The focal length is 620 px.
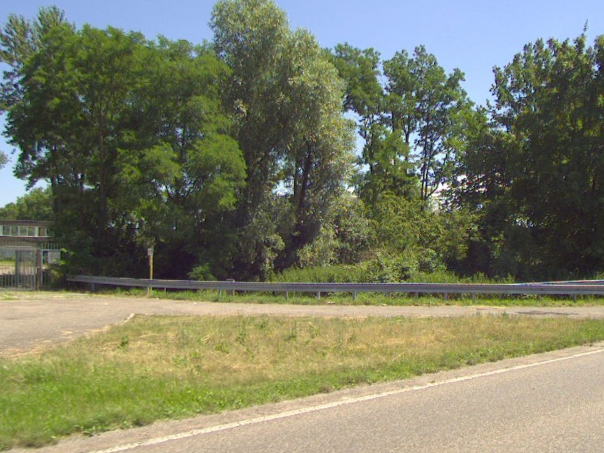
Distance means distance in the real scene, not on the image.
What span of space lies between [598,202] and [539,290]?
5731mm

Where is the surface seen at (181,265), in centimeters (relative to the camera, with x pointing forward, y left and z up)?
(3349, 650, -203)

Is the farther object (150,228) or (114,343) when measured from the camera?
(150,228)

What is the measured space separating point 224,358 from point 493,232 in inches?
749

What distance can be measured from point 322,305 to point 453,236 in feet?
29.5

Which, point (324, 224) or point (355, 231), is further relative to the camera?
point (355, 231)

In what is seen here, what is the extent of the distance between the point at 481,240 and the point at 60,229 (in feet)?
78.4

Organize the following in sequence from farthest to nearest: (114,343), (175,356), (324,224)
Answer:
1. (324,224)
2. (114,343)
3. (175,356)

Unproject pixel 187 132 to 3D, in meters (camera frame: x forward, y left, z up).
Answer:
(33.98, 6.24, 4.84)

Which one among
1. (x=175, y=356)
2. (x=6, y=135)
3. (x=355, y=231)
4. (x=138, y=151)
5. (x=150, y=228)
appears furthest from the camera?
(x=6, y=135)

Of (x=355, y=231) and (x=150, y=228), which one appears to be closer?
(x=150, y=228)

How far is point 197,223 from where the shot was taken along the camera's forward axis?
34.2 metres

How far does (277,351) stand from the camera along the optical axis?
9077 millimetres

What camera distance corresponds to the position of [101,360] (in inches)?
308

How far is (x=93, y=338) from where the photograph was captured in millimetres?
10623

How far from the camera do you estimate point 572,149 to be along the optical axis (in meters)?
25.4

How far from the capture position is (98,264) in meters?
31.6

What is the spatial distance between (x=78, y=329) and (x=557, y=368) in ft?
32.0

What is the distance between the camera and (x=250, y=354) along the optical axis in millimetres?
8888

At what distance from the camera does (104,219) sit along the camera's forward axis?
34.6 m

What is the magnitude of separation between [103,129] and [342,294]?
66.9 ft

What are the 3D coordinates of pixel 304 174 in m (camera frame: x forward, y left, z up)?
(39.96, -0.13, 3.16)

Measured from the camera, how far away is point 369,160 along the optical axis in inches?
2452
